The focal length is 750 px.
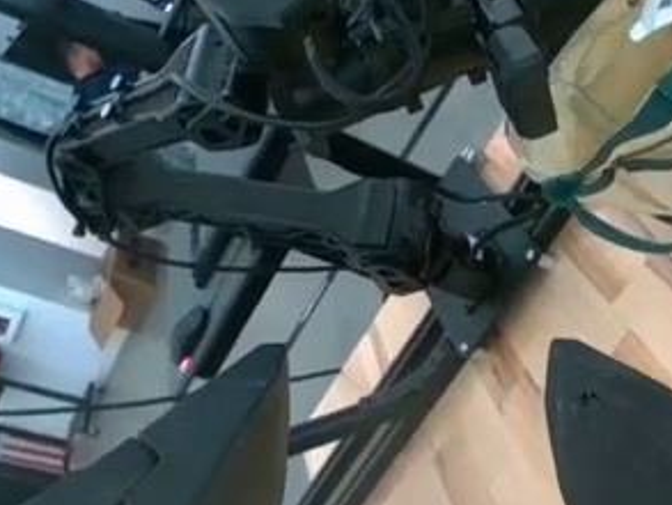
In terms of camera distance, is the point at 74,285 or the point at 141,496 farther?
the point at 74,285

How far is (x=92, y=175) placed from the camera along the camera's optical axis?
599 mm

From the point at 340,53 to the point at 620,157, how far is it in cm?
18.2

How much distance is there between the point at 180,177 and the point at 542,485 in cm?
38.6

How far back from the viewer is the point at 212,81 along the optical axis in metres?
0.439

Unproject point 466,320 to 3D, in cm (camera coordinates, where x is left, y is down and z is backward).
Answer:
(-12.2, 6.3, -69.1)

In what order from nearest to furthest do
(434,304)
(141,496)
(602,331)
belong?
(141,496)
(602,331)
(434,304)

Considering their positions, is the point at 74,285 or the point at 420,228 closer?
the point at 420,228

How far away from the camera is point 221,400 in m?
0.082

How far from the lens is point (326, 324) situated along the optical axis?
301.4 cm

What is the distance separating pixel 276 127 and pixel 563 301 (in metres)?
0.313

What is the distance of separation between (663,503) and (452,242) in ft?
1.957

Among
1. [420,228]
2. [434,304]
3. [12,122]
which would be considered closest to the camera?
[420,228]

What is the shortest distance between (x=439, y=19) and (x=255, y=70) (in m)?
0.106

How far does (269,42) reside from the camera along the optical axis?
0.389 metres

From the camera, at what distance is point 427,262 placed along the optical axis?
651 millimetres

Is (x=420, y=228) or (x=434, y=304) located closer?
(x=420, y=228)

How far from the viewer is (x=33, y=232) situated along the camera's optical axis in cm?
561.7

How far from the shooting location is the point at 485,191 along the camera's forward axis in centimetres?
74.3

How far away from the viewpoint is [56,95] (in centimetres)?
531.5

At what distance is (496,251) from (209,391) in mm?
616

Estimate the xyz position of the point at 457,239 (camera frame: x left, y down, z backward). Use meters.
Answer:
(-0.110, -0.012, -0.668)

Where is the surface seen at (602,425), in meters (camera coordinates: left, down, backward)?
(-0.031, 0.020, -0.086)
